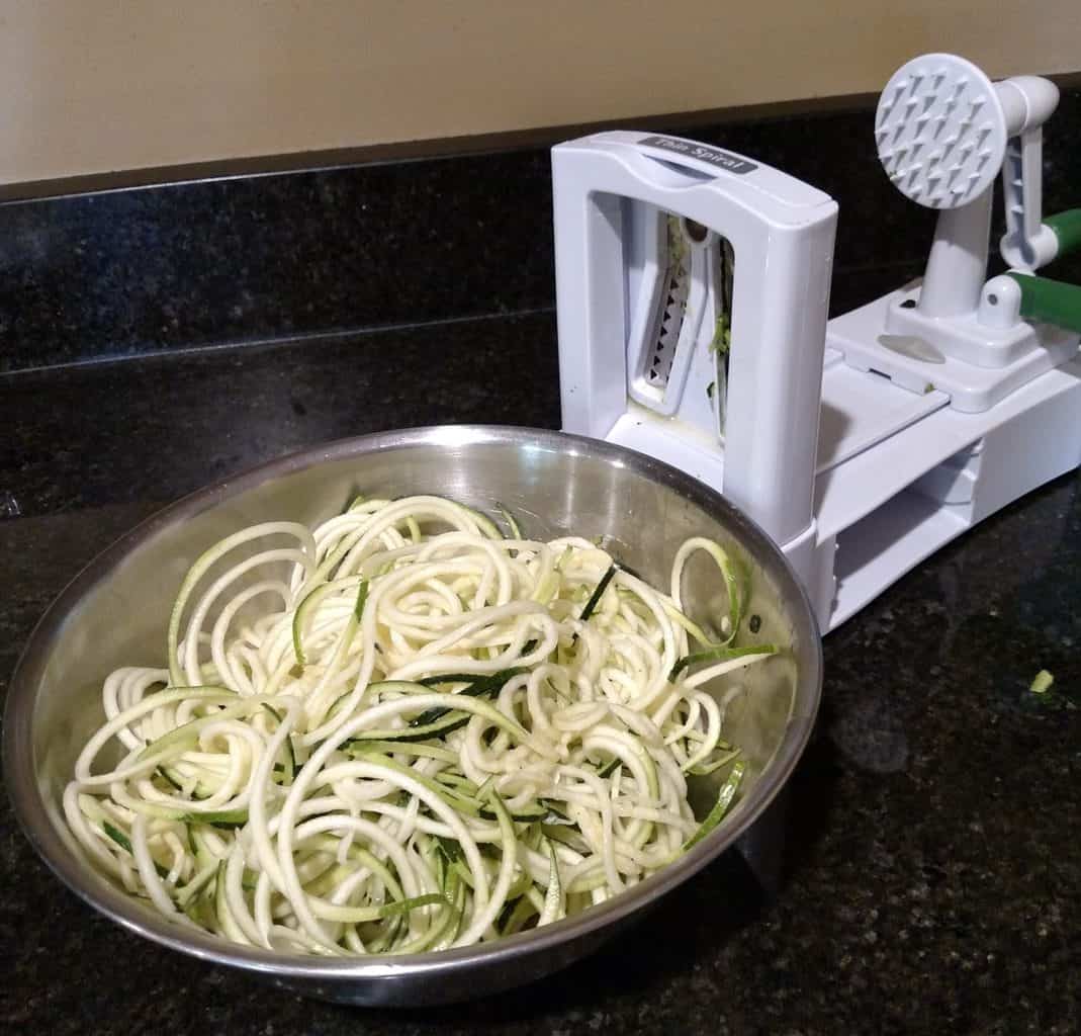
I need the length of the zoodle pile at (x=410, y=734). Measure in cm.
It's about 24.5cm long.
